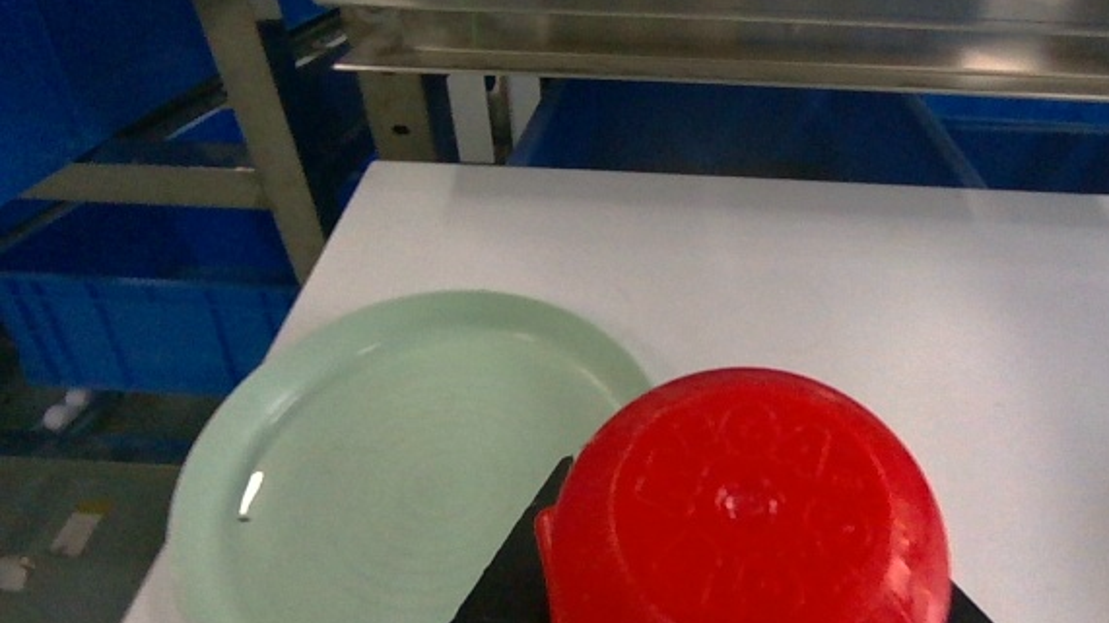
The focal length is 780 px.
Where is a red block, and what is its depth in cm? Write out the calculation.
Position in the image: (748, 573)
Edges: (542, 563), (948, 563)
Apparent size = 948 - 542 = 406 px
Physical size ≈ 3.2 cm
Distance from the camera = focal length * physical size / apparent size = 780 * 3.2 / 406 = 6.1 cm
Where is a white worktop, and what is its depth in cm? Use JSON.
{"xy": [874, 284], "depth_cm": 39.3}
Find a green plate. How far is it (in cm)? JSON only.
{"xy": [379, 470], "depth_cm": 30.1}
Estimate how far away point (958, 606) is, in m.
0.069
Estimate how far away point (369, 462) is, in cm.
30.4
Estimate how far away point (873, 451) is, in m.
0.062
